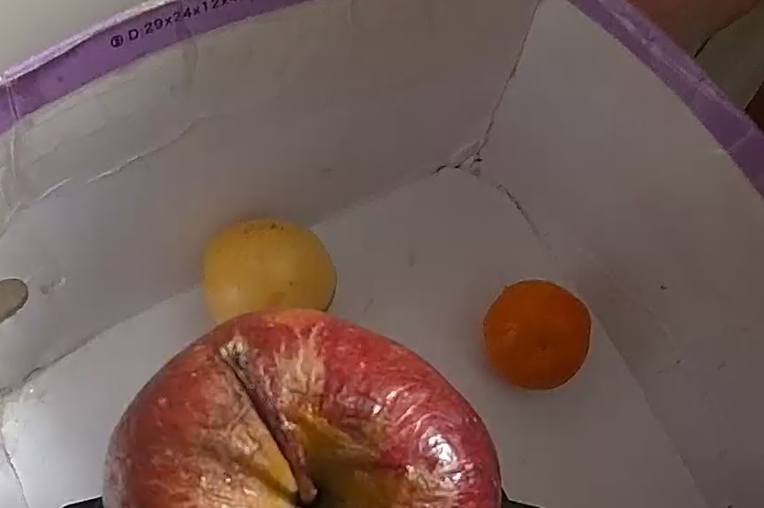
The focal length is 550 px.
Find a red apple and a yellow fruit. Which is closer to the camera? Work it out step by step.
Red apple: pixel (302, 489), depth ≈ 8.0 cm
Yellow fruit: pixel (258, 265), depth ≈ 17.7 cm
Depths: 8.0 < 17.7
Closer: red apple
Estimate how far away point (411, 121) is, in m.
0.190
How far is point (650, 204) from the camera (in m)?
0.161
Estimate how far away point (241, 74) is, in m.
0.141
